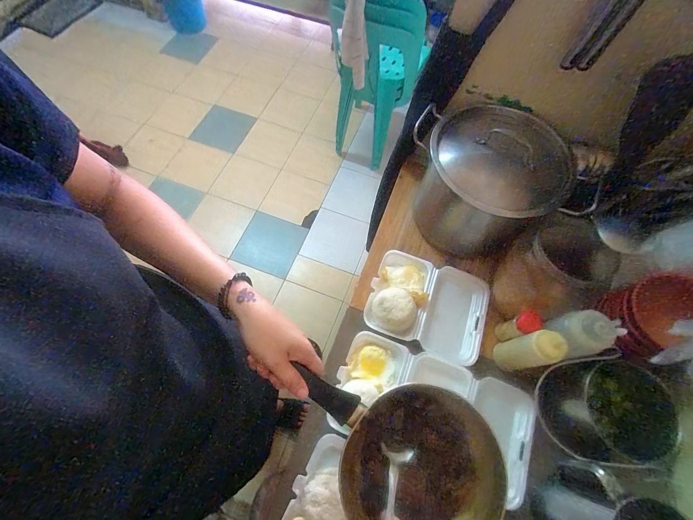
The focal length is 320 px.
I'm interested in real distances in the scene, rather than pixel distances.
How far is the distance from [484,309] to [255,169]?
1.731 m

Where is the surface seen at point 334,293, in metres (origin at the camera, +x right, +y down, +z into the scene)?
(-0.058, 0.167, 1.615)

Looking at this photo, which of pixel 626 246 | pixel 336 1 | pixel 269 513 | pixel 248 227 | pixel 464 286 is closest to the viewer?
pixel 626 246

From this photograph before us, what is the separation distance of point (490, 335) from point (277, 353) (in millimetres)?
458

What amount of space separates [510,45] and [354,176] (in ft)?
4.588

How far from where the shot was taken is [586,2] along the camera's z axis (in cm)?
45.2

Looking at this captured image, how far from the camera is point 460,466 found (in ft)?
1.336

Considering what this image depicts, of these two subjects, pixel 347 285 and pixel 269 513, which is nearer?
pixel 269 513

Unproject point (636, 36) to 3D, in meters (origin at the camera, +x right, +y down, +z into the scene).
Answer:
(0.405, -0.311, 0.449)

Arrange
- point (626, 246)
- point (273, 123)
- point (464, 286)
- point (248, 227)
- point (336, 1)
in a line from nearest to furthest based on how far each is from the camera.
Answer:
point (626, 246) → point (464, 286) → point (336, 1) → point (248, 227) → point (273, 123)

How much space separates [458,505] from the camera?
39.5cm

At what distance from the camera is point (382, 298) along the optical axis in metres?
0.603

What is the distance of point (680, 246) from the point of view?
449mm

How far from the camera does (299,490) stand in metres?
0.498

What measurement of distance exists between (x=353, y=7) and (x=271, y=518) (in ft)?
6.272

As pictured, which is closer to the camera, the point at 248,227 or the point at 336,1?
the point at 336,1

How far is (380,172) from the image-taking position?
1926 mm

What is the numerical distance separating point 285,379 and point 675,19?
2.177 feet

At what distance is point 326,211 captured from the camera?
1854 mm

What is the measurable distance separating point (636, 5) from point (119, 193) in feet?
2.204

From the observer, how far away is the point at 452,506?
39.6 cm

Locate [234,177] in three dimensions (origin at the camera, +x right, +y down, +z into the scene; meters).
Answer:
(-0.685, -0.504, 1.970)

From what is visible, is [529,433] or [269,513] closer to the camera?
[529,433]
